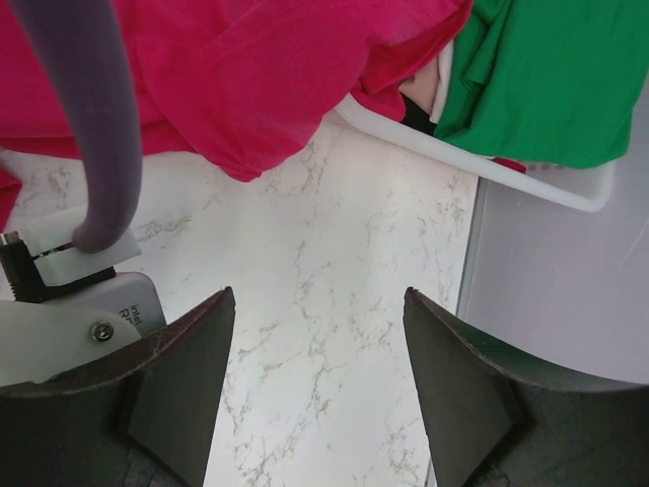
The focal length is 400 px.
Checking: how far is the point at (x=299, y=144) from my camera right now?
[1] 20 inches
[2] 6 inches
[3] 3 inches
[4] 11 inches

[4]

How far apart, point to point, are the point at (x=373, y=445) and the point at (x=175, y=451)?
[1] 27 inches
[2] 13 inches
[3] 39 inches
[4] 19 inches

[2]

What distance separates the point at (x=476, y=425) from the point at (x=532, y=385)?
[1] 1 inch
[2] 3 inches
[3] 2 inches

[1]

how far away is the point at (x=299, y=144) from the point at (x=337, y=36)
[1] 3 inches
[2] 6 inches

[1]

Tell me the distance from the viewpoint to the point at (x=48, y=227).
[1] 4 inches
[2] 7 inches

[1]

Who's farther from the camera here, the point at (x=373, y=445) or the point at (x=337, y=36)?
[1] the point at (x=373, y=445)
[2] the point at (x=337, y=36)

[1]

